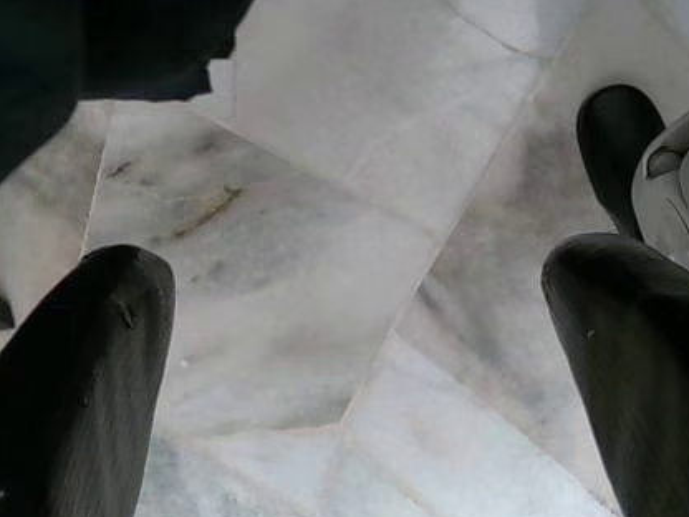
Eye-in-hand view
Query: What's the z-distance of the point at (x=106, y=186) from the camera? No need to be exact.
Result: 26 inches.
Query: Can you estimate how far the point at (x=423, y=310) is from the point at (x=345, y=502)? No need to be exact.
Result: 9 inches.
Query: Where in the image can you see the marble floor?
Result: (x=333, y=237)
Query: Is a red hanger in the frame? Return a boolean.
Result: False
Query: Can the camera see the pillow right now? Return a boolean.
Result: False
